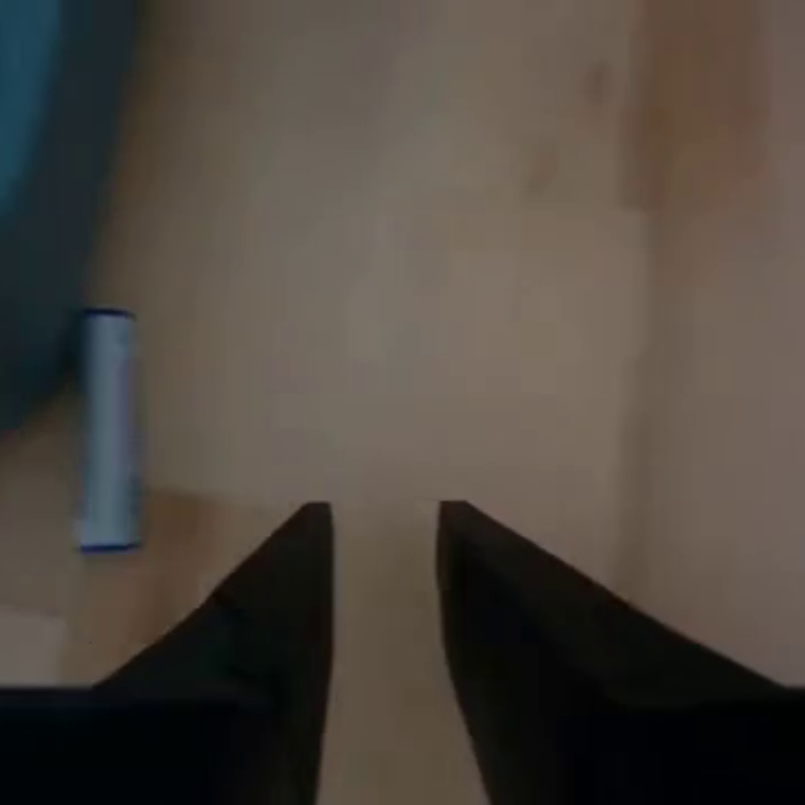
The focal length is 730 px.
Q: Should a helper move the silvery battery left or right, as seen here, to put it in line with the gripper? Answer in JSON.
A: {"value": "right"}
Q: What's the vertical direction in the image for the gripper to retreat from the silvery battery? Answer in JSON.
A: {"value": "down"}
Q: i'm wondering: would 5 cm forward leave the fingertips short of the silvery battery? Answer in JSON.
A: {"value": false}
